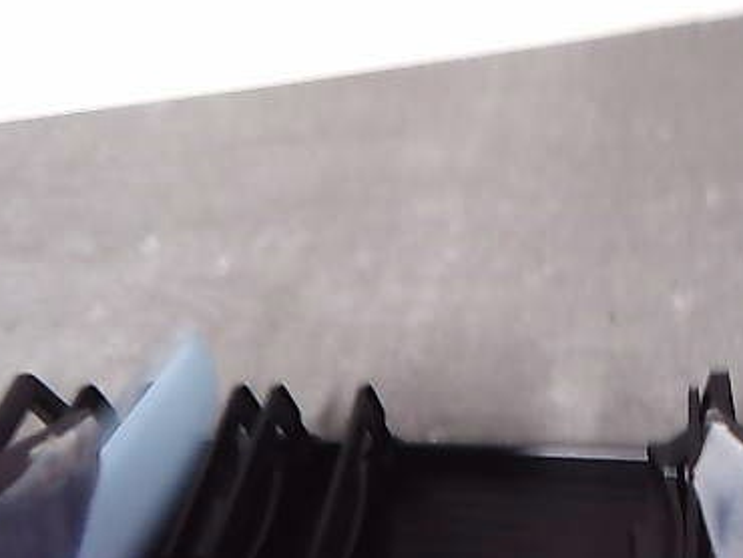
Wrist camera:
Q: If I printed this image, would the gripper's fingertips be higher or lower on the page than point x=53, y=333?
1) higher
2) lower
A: 2) lower
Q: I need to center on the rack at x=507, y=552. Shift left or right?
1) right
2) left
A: 1) right
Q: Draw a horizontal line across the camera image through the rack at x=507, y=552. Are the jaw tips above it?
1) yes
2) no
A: 1) yes
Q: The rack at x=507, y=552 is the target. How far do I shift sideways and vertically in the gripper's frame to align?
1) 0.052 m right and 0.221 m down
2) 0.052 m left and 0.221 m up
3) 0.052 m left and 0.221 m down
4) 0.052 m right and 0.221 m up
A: 1) 0.052 m right and 0.221 m down
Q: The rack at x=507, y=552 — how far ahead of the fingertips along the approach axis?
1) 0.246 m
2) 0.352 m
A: 1) 0.246 m
